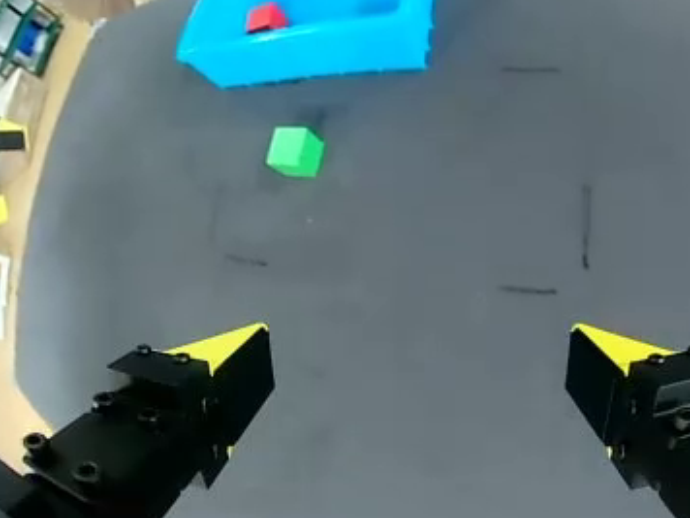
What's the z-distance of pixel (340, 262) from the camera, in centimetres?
30.3
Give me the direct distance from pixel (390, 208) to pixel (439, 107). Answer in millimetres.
84
